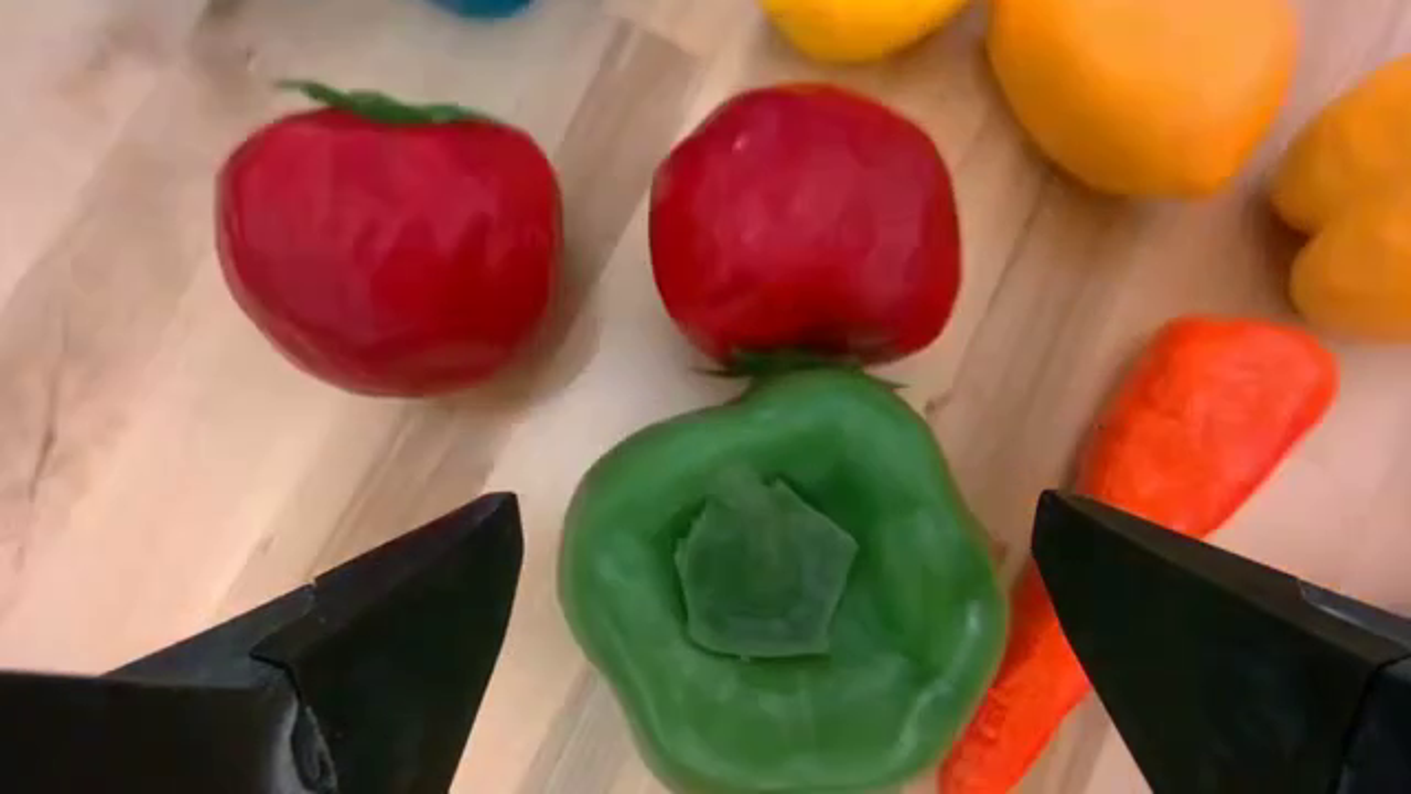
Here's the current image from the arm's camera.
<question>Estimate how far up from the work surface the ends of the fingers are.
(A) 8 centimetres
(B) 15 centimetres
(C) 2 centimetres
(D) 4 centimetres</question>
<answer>(A) 8 centimetres</answer>
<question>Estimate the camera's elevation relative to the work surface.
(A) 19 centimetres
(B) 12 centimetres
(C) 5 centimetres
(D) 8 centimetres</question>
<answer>(A) 19 centimetres</answer>
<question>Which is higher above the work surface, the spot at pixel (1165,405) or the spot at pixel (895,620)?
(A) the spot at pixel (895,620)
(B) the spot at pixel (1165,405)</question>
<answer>(A) the spot at pixel (895,620)</answer>
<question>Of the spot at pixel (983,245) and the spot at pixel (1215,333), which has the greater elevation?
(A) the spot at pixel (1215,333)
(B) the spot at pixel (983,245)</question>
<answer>(A) the spot at pixel (1215,333)</answer>
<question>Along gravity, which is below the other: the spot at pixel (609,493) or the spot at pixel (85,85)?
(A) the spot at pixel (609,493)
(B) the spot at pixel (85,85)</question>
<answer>(B) the spot at pixel (85,85)</answer>
